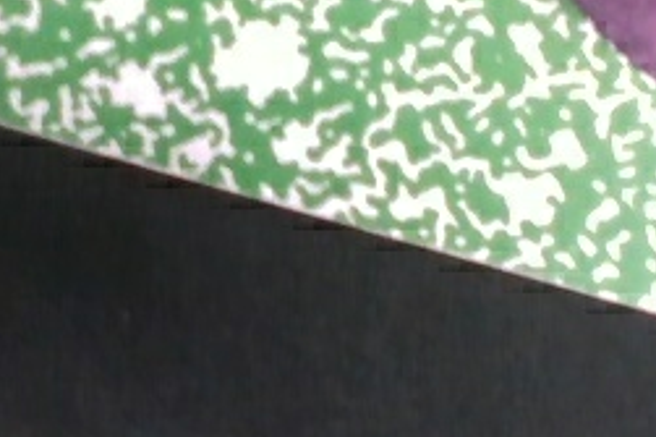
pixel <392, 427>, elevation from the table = 0.0 cm
